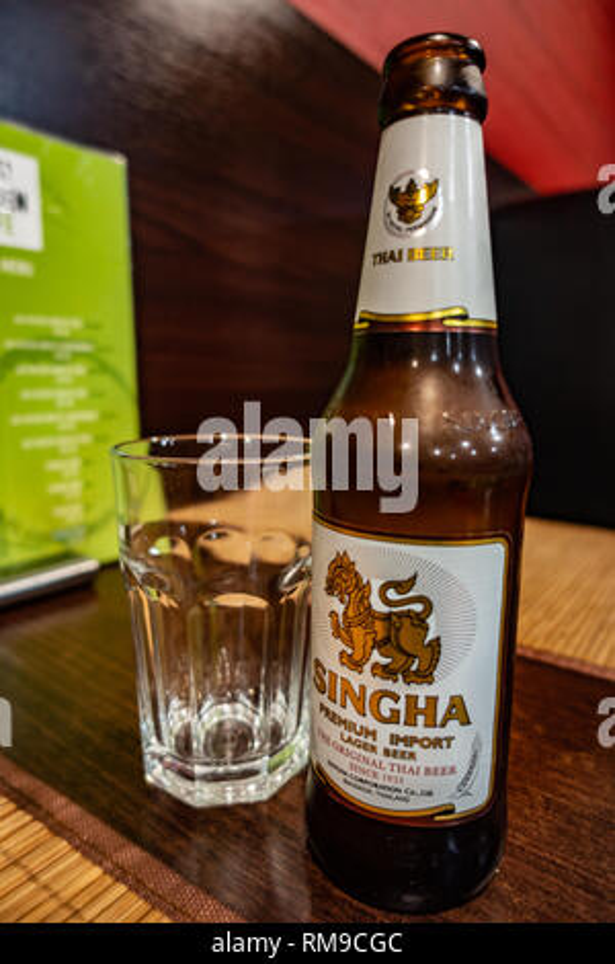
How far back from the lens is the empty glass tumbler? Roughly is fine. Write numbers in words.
twenty-eight centimetres
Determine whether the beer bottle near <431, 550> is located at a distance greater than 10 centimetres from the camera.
yes
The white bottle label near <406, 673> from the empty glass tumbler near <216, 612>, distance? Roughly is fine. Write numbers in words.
nine centimetres
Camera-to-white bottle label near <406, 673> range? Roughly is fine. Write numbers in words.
twenty-two centimetres
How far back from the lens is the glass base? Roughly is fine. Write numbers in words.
twenty-six centimetres
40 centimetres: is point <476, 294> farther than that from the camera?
no
